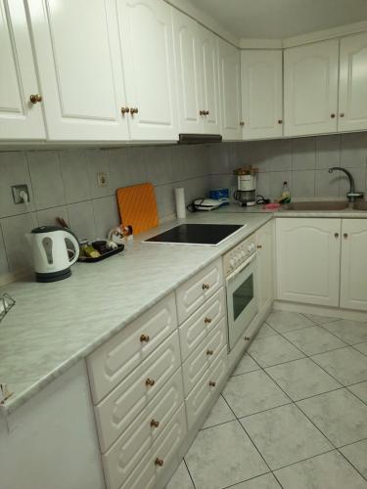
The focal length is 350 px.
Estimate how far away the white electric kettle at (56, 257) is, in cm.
139.3
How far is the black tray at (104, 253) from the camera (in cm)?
164.5
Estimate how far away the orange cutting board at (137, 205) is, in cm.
218.8
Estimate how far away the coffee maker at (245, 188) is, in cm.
295.1
